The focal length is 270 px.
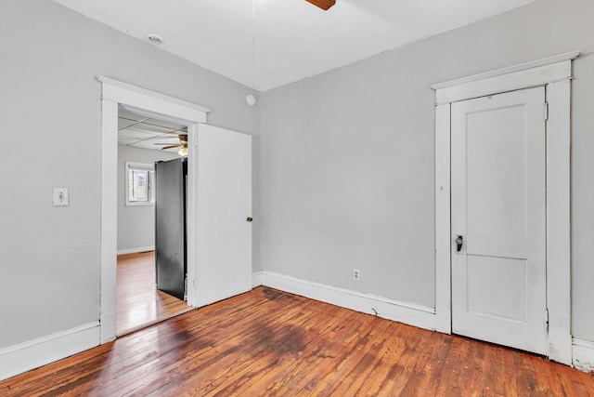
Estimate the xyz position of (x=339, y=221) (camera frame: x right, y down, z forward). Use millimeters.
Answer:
(500, 275, 3242)

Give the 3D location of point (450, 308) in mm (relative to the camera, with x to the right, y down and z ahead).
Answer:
(1412, 1007, 2518)

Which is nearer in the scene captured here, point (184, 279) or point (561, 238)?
point (561, 238)

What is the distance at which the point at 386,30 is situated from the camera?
2.53 m

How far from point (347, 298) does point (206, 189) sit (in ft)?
6.78

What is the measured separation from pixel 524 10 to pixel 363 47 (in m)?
1.30

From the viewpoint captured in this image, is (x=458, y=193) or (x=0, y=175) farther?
(x=458, y=193)

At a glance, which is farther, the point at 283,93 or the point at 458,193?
the point at 283,93

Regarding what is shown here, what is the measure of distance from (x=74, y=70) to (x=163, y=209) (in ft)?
6.61

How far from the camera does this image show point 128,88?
2.56 m

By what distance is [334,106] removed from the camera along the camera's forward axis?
3.27 meters

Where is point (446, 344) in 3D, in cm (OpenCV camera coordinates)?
(129, 125, 236)

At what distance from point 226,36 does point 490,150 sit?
2.62 metres

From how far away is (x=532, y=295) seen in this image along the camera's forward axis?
219 cm

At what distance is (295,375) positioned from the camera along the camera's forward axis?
1.96 metres

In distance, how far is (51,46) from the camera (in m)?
2.14

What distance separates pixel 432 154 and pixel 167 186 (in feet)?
10.8

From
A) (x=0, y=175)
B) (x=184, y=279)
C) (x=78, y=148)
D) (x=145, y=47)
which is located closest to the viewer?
(x=0, y=175)

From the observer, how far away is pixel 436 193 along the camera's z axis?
259 centimetres

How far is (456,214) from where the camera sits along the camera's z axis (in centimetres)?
251

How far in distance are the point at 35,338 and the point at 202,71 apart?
2.93m

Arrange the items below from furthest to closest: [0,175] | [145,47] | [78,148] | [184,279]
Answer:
[184,279], [145,47], [78,148], [0,175]

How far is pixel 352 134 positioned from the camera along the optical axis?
10.3ft
